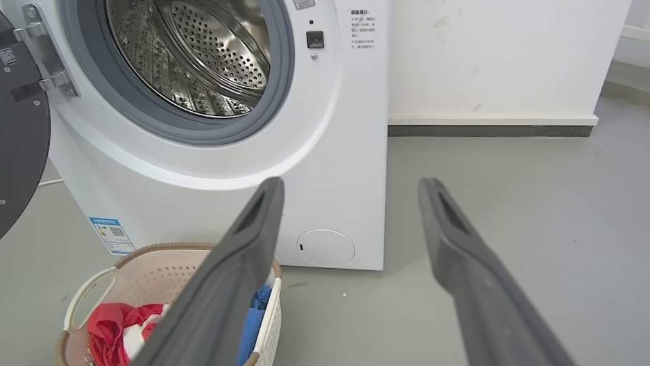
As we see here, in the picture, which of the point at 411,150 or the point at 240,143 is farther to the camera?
the point at 411,150

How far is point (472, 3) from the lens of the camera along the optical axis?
87.7 centimetres

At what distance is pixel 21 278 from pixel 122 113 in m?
0.544

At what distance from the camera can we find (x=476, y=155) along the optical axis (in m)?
1.033

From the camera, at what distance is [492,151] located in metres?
1.037

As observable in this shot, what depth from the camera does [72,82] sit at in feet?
1.802

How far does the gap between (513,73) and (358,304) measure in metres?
0.802

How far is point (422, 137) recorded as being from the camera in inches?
45.00

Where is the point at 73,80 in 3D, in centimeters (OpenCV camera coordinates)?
(-39.8, -16.2, 54.7)

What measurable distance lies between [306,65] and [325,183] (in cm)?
19.4

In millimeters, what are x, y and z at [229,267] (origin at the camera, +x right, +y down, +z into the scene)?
(-22, 19, 80)

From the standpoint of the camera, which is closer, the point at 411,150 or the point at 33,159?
the point at 33,159

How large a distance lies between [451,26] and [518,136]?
0.436 metres

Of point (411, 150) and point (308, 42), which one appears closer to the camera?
point (308, 42)

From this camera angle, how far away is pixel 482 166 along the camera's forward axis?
984 mm

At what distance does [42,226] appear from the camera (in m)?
0.955

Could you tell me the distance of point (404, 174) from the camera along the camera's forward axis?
0.987 m

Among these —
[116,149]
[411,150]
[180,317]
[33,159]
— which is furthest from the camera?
[411,150]

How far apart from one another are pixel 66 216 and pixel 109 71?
623mm

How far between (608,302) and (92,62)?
0.983 m

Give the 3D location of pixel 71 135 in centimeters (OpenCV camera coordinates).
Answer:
(-43.1, -8.2, 59.3)

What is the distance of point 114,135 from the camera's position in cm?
60.1

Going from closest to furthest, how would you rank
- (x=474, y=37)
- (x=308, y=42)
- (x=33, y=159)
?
(x=308, y=42) < (x=33, y=159) < (x=474, y=37)
